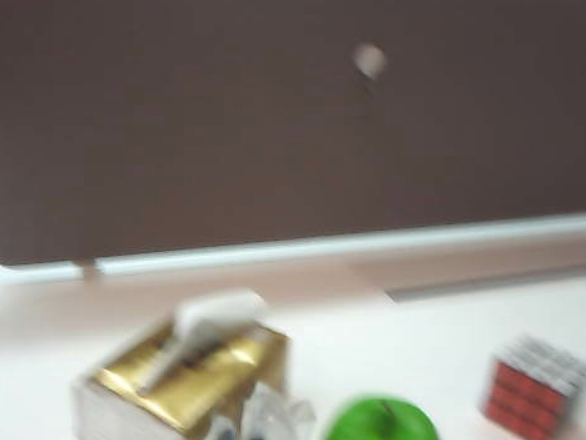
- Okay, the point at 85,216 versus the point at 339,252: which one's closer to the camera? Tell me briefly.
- The point at 85,216 is closest.
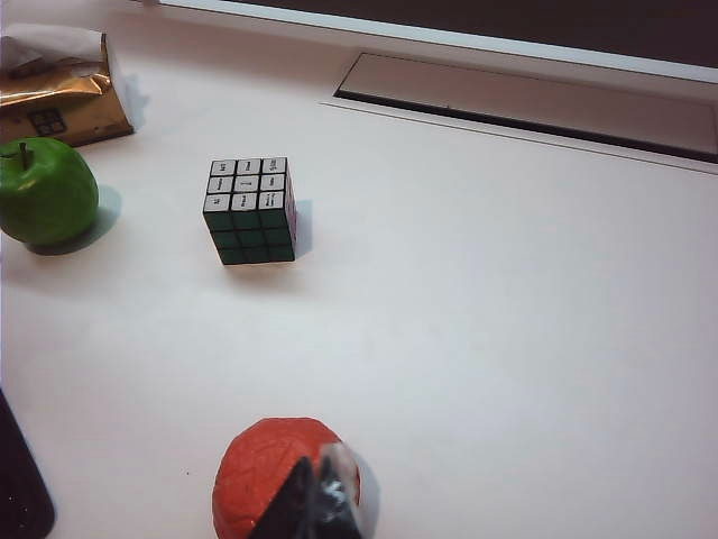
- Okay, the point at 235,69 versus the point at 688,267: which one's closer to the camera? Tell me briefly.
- The point at 688,267 is closest.
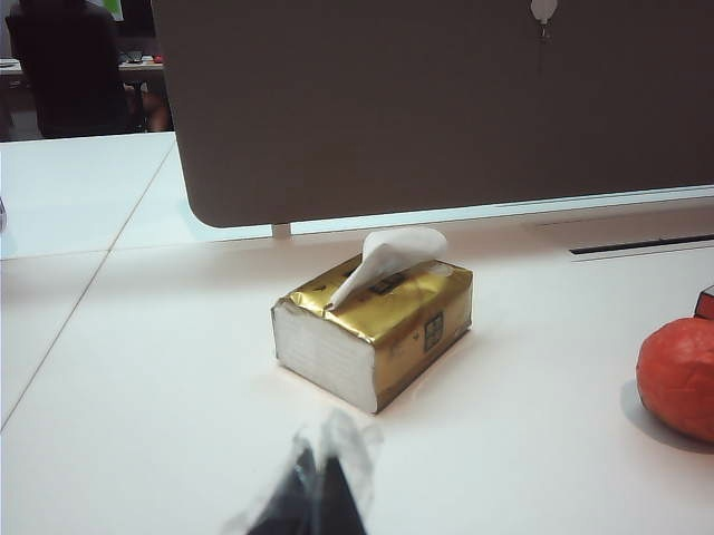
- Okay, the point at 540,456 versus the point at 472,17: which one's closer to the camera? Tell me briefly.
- The point at 540,456 is closest.
